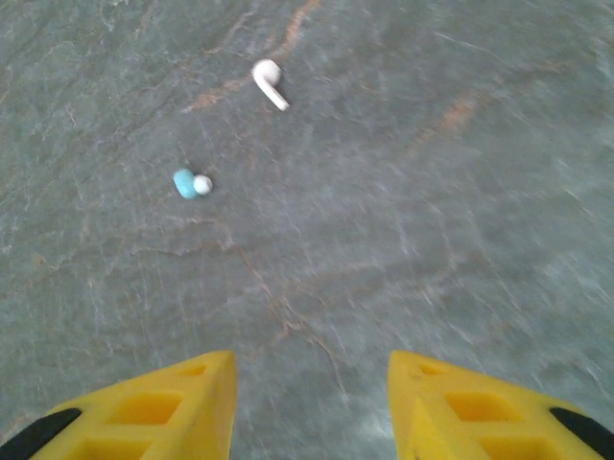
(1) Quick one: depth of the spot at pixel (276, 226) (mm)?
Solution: 234
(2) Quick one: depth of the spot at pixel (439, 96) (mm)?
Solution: 190
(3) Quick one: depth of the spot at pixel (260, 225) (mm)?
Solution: 239
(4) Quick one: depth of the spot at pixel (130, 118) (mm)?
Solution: 293
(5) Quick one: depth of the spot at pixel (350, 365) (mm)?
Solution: 213
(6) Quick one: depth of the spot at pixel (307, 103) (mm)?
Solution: 224
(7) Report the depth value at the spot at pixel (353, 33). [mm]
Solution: 211
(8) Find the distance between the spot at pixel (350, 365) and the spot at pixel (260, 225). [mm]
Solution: 100
